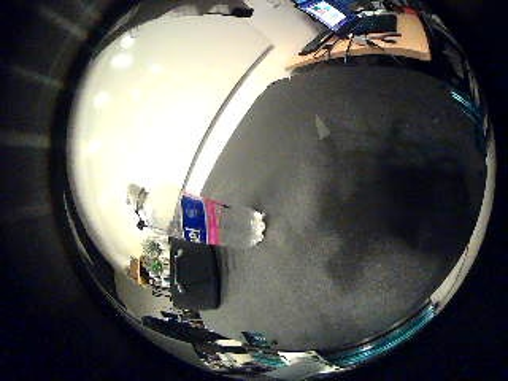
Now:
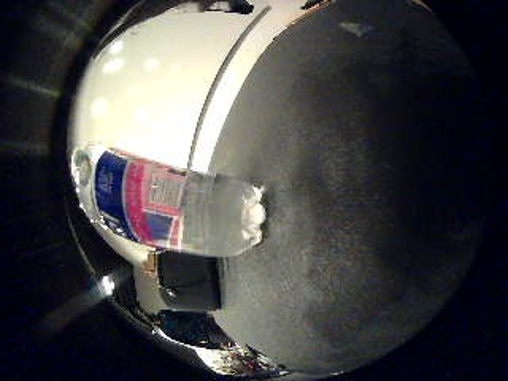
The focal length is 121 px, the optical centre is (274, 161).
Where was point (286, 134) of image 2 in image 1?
[275, 187]
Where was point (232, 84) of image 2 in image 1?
[232, 118]
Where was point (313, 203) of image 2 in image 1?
[285, 220]
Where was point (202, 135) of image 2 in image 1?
[201, 159]
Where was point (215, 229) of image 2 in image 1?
[245, 230]
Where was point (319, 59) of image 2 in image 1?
[297, 145]
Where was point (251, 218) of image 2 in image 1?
[259, 226]
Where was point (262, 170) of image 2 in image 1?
[262, 204]
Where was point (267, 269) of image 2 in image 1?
[264, 253]
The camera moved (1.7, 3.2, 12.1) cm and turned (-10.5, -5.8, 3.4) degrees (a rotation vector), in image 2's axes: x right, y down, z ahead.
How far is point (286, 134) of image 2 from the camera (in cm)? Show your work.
In image 1: (275, 187)
Lens distortion: small
Corrected for the turn = (275, 187) rotated by (10.5, 5.8, -3.4) degrees = (288, 164)
Shift in y = 164 - 134 = 30 px
Pixels from centre = 164 - 161 = 3 px
Depth = (focal length · move down - pixels from centre · move ahead) / shift = (121 · 3.2 - 3 · 12.1) / 30 = (387.2 - 36.3) / 30 = 350.9 / 30 = 11.7 cm
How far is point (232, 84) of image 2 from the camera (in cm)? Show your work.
In image 1: (232, 118)
Lens distortion: too large to triangulate
Depth ≈ 60.9 cm
